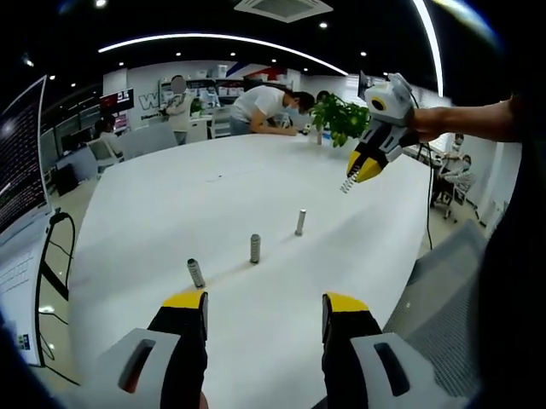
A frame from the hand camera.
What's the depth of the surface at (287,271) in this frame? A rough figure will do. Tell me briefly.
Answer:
That's 28 centimetres.
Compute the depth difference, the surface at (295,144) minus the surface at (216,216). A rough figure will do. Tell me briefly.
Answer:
Depth difference is 62 centimetres.
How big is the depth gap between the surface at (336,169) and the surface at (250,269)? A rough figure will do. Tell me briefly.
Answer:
Looks like 43 centimetres.
